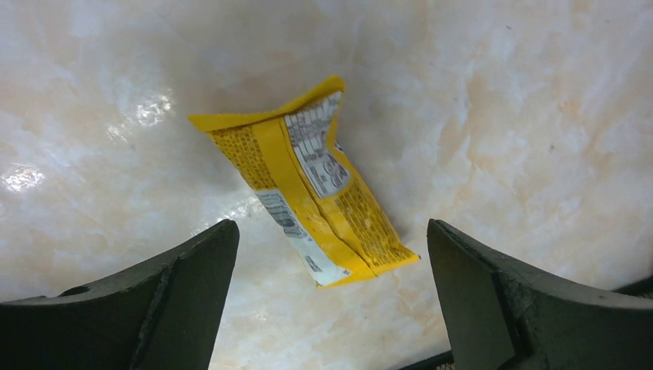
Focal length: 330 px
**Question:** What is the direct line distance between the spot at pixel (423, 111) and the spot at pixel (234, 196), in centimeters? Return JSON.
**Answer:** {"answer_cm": 10.4}

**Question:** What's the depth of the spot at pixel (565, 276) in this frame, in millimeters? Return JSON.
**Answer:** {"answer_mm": 260}

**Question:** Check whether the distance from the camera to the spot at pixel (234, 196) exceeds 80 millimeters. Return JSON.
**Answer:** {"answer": true}

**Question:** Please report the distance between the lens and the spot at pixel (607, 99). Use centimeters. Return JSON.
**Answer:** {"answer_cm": 18.8}

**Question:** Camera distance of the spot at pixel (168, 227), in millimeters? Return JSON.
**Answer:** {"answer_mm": 167}

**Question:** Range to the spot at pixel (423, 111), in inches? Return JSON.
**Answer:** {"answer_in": 6.6}

